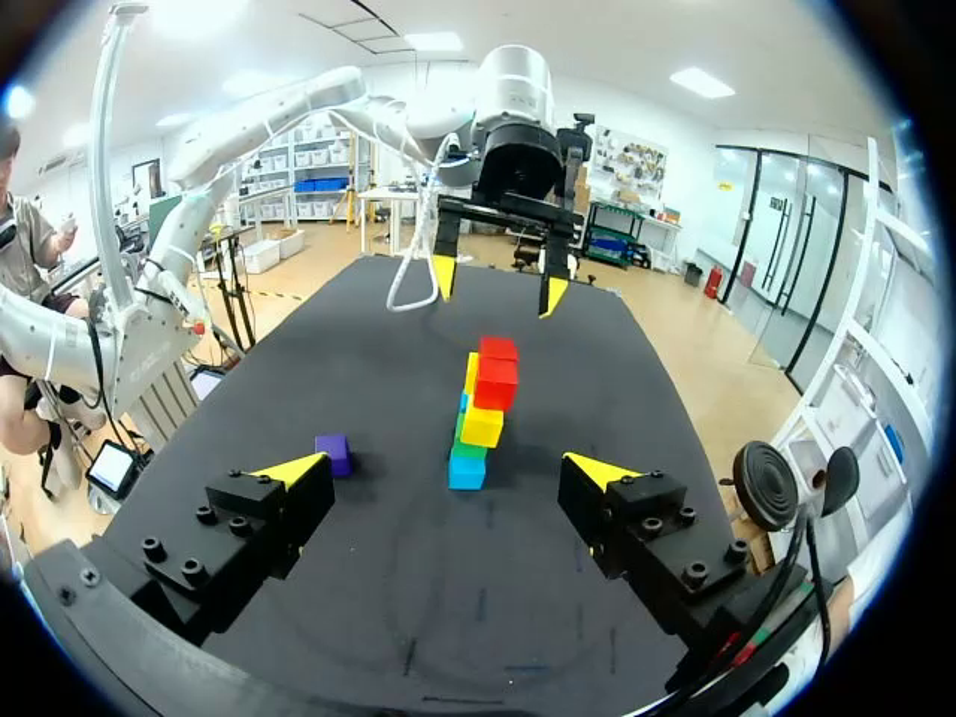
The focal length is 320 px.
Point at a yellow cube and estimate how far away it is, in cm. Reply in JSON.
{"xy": [483, 426], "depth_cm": 24.4}
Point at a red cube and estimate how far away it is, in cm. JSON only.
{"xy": [496, 384], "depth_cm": 23.6}
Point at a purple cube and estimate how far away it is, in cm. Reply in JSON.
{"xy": [326, 444], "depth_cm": 27.1}
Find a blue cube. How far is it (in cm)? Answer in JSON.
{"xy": [466, 471], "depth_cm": 26.7}
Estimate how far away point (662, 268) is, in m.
3.910
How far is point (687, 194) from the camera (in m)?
3.436
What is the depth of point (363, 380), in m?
0.397
